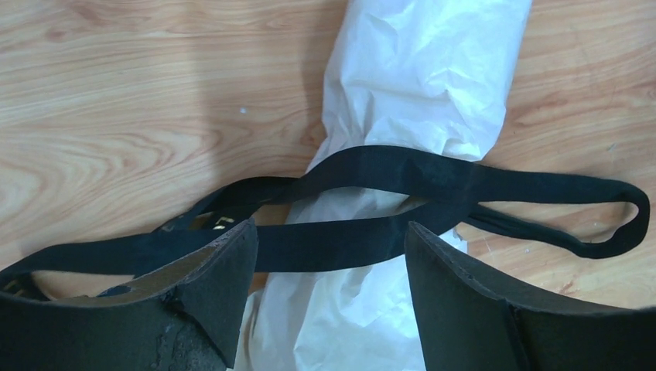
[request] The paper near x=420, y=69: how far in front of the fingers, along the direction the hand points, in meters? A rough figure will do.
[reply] 0.09 m more.
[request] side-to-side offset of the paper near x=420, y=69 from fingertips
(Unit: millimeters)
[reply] From here, 49 mm right.
